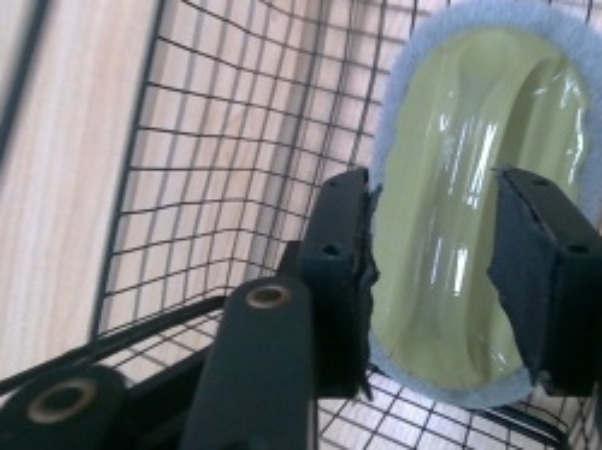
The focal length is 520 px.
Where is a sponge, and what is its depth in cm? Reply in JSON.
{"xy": [502, 95], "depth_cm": 14.9}
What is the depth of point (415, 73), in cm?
17.3
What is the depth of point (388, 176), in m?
0.166
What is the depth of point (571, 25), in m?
0.165
